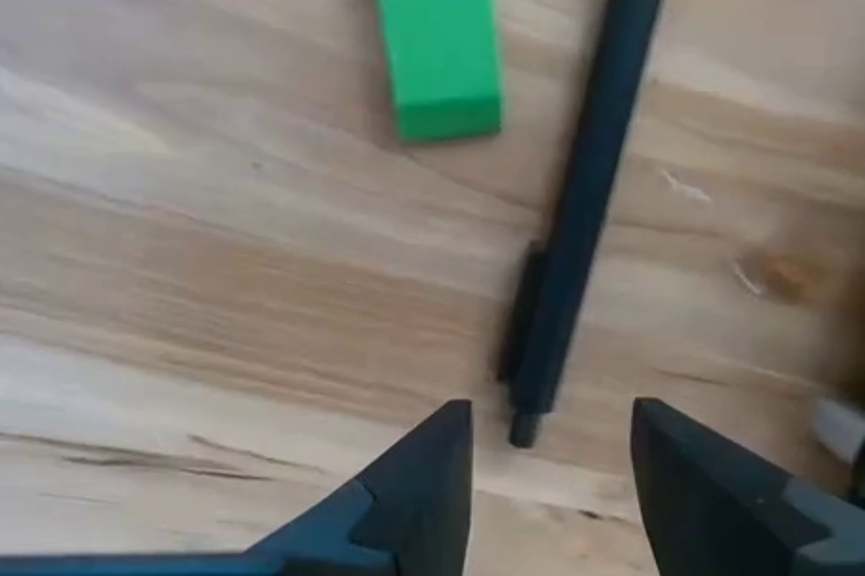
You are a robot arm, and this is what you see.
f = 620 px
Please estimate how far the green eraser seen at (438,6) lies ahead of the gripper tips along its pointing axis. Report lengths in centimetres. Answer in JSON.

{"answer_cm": 2.0}

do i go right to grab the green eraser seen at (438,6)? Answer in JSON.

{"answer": false}

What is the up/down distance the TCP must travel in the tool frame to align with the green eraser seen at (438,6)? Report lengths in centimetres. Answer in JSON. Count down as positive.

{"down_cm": -6.9}

